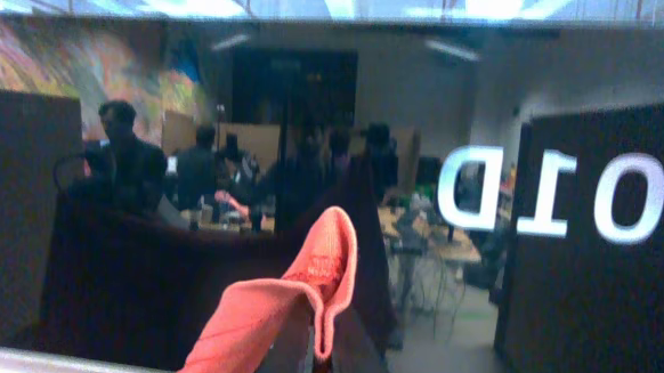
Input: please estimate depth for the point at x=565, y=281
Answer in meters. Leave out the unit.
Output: 0.403
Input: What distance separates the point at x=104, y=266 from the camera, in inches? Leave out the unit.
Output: 18.1
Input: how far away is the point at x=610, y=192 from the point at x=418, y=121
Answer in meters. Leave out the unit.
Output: 0.208
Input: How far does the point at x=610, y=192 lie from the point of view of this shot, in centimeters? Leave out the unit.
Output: 38.4
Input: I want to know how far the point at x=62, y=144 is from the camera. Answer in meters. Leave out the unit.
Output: 0.442
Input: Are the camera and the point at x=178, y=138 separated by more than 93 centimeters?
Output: no
